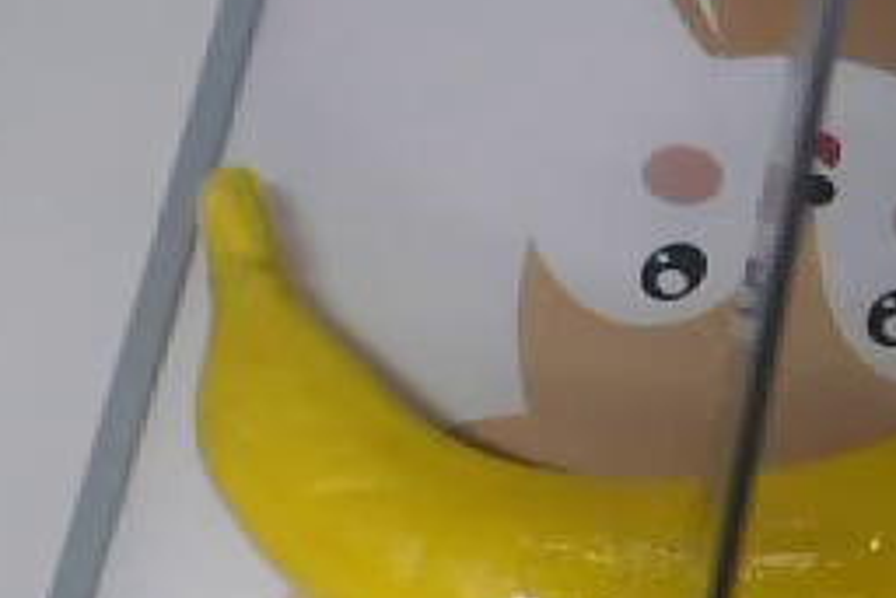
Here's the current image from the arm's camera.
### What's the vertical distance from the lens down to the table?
28.8 cm

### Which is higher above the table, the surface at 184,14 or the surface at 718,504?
The surface at 718,504

